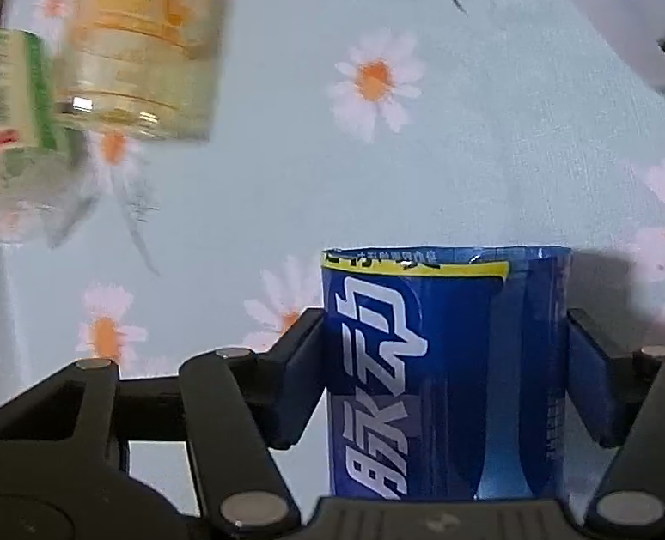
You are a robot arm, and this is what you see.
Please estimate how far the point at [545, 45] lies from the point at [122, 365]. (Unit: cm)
25.0 cm.
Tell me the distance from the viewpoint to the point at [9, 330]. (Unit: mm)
378 mm.
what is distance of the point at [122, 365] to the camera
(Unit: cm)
31.6 cm.
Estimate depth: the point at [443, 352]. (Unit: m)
0.118 m.
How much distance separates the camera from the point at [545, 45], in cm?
18.5 cm.
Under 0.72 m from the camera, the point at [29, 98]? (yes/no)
Yes.
